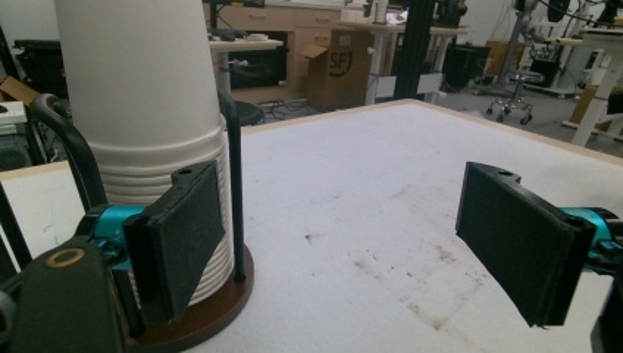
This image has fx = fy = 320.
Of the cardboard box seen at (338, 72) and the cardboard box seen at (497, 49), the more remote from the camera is the cardboard box seen at (497, 49).
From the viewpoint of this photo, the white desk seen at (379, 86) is 232.8 centimetres away.
